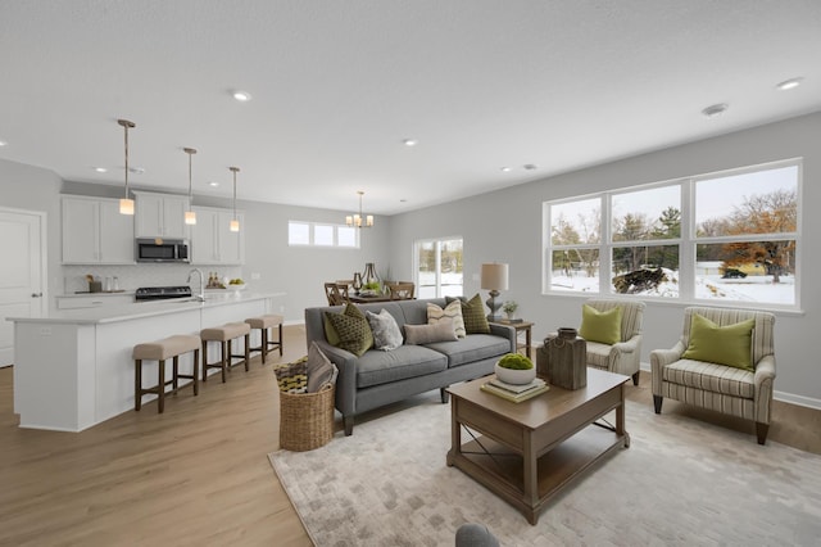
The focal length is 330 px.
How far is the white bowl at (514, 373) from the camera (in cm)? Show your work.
Edge pixels: (494, 372), (536, 376)
Physical size ~ 26.8 cm
Size in pixels = sqrt((536 - 494)**2 + (376 - 372)**2) = 42 px
Distance = focal length * physical size / size in pixels = 330 * 26.8 / 42 = 210.6 cm
